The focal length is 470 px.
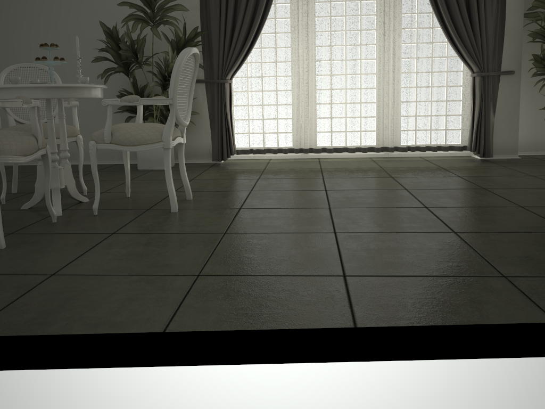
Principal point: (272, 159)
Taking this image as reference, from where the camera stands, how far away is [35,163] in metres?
5.72

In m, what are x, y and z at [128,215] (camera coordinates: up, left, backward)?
(-0.35, 0.91, -2.97)

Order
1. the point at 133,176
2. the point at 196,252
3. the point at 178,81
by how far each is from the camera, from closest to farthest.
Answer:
the point at 196,252
the point at 178,81
the point at 133,176

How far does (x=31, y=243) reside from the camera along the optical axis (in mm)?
2415

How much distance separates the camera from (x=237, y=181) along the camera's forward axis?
418 centimetres

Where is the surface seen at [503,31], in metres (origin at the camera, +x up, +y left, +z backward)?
(1.35, -2.44, -4.96)

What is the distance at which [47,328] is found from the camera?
1478 millimetres

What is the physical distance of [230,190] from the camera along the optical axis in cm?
373

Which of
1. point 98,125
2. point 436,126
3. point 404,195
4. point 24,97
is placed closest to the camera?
point 24,97

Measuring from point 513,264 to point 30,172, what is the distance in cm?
475

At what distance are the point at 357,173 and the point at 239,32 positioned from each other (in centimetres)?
201

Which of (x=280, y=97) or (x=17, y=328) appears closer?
(x=17, y=328)

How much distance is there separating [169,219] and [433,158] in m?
3.62

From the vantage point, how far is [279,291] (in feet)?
5.67

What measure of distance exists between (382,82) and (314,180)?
2.02 meters

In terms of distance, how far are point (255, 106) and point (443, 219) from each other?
310 centimetres

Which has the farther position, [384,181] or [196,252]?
[384,181]

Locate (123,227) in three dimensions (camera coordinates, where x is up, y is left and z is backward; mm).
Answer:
(-385, 851, -2680)

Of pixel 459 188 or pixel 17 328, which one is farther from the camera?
pixel 459 188

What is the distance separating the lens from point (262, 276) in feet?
6.17

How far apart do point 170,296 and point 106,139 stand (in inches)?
60.7

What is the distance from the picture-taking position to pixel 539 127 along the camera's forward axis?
5.54m

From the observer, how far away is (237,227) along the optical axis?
263 centimetres
